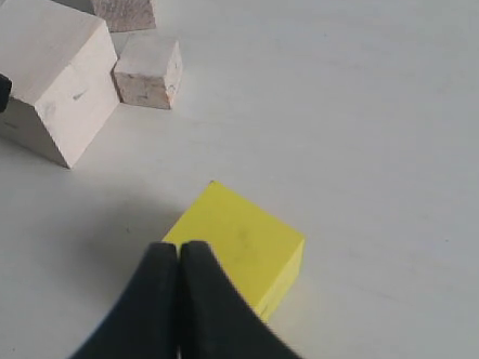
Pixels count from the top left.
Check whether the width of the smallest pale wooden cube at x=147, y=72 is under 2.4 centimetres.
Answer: no
